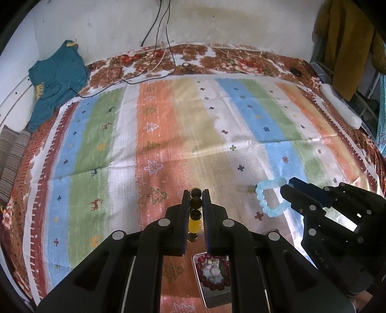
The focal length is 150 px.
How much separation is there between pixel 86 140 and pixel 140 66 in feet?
1.567

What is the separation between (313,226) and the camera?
83 mm

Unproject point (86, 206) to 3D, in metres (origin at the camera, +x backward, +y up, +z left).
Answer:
(-0.246, -0.104, 0.239)

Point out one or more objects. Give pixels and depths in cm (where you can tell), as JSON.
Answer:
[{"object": "striped cloth", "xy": [169, 134], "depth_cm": 37.4}, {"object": "teal garment", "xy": [55, 80]}, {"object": "metal tray", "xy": [212, 296]}, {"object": "dark red bead bracelet", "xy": [205, 277]}]

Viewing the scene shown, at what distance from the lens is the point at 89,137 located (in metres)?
0.356

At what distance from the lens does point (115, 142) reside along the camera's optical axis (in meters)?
0.351

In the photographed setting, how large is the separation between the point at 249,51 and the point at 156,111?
0.784m

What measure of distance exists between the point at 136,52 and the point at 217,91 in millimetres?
605

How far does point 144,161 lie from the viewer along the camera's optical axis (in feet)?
1.057

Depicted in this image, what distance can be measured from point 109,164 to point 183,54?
703mm

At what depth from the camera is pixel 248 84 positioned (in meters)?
0.574

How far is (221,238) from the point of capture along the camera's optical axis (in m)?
0.068

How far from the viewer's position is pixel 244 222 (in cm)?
26.0

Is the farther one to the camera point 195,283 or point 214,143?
point 214,143

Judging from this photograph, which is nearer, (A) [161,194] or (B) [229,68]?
(A) [161,194]

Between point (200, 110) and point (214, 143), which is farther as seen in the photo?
point (200, 110)

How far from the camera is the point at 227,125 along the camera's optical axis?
1.321ft

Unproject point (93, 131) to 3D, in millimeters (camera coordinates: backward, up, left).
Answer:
(-370, 84, 309)
